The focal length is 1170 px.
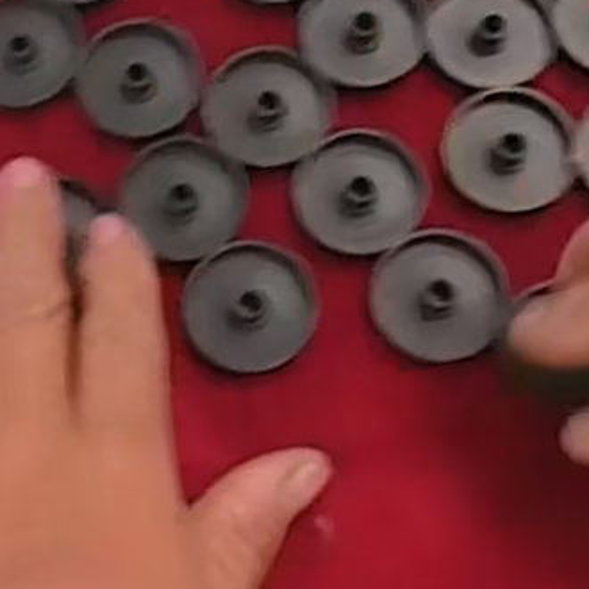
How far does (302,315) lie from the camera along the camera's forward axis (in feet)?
0.974

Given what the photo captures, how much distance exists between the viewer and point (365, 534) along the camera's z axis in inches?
11.28

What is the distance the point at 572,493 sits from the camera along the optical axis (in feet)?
0.926

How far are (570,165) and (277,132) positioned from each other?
76 millimetres

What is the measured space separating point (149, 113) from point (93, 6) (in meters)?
0.035

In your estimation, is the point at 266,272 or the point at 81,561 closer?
the point at 81,561

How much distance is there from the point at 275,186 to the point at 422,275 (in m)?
0.044

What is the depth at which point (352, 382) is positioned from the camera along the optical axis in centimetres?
29.5

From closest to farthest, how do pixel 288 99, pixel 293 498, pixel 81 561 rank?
pixel 81 561, pixel 293 498, pixel 288 99

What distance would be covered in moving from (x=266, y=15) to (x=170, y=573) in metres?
0.154

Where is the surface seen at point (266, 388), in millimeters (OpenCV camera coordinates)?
(-7, 23, 294)

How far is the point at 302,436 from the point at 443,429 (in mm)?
35

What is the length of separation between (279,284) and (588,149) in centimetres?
8.7

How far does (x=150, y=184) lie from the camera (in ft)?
0.999

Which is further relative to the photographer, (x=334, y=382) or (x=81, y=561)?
(x=334, y=382)

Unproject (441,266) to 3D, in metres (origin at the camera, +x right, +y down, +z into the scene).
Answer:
(0.037, -0.007, 0.299)

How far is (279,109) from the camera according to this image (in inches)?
12.09

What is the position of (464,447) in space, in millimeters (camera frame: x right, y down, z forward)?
(41, 37, 289)

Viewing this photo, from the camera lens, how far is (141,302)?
277mm

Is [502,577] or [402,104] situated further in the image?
[402,104]

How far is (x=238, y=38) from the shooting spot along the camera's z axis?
1.034ft

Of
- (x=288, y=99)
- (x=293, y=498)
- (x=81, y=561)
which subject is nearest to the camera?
(x=81, y=561)

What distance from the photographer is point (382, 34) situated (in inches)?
12.33
